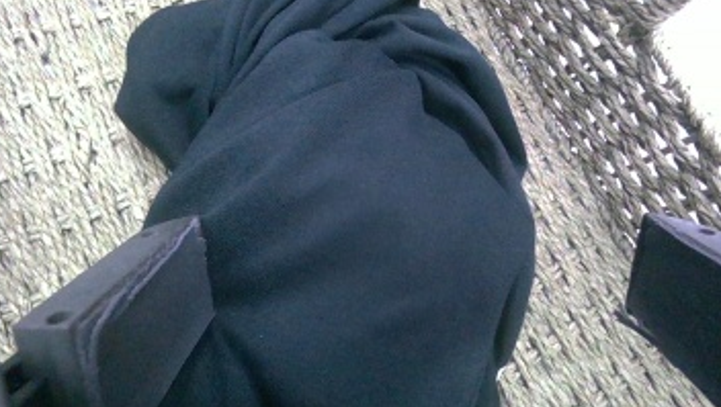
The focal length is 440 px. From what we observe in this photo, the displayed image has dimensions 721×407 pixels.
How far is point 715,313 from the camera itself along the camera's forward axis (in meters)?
0.07

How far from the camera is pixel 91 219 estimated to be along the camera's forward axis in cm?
16.7

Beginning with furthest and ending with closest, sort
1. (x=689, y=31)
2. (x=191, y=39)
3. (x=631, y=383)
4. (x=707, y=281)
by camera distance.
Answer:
(x=689, y=31) > (x=631, y=383) > (x=191, y=39) > (x=707, y=281)

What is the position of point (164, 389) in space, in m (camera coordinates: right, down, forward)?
(-0.032, 0.031, 0.073)

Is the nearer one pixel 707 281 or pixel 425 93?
pixel 707 281

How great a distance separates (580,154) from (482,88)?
91 millimetres

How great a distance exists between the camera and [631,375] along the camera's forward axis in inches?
7.24

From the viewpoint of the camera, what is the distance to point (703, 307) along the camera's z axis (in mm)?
72

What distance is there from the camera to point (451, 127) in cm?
13.6

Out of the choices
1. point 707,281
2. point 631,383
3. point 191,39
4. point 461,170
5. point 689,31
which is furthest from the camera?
point 689,31

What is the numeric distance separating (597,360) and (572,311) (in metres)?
0.02

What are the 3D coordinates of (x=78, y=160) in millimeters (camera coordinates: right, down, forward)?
(-108, -17, 172)

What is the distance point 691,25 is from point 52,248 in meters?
0.34

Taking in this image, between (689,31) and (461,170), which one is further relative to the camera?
(689,31)

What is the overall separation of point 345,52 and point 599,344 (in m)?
0.16

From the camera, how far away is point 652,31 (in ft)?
0.50

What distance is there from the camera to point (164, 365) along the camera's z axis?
74 mm

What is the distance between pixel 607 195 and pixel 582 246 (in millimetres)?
27

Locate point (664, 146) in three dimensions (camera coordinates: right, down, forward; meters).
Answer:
(0.115, -0.022, 0.163)

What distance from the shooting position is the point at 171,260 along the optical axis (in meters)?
0.08

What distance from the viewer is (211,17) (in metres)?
0.15
